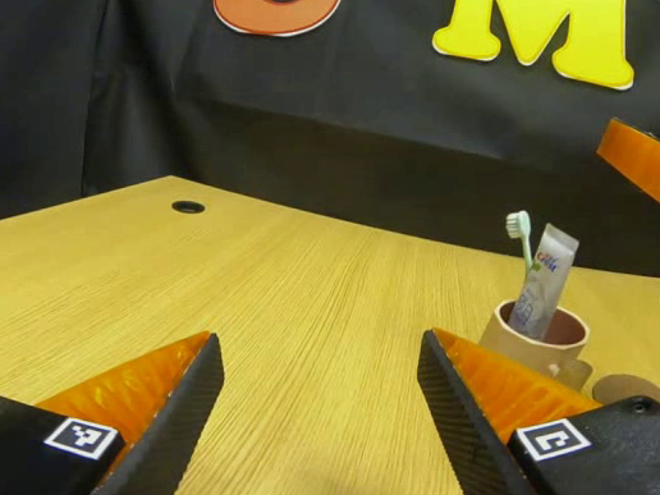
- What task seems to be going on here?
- The gripper seems to be handling or arranging items on a table, though it isn't holding anything at the moment.
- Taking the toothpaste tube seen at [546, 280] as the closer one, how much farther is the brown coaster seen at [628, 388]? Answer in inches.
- 2.2 in
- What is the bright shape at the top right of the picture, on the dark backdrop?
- A yellow letter M
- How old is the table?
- Can't tell from the photo.
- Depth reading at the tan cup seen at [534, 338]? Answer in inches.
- 9.9 in
